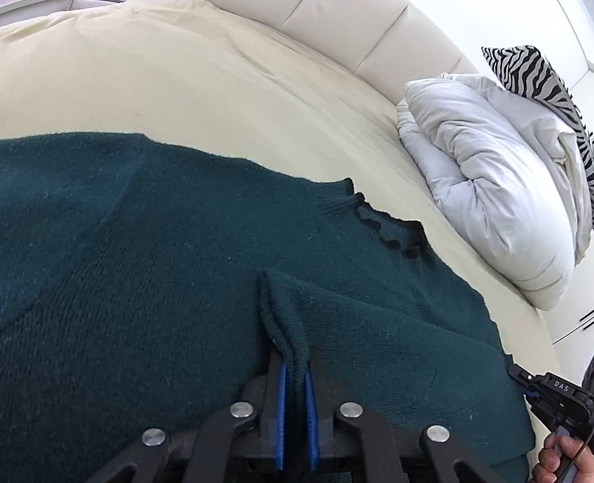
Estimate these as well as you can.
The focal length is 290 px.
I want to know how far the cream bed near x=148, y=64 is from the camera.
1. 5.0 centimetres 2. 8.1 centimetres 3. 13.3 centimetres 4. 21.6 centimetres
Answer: 4
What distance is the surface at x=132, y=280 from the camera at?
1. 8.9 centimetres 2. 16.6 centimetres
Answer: 1
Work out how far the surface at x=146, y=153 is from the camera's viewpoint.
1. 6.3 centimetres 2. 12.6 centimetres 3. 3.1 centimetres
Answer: 2
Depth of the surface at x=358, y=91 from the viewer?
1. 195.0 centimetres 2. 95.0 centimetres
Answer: 2
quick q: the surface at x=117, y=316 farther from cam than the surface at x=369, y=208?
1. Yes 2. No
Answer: 2
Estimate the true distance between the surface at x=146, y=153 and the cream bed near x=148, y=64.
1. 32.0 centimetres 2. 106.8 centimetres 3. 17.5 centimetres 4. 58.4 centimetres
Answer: 3
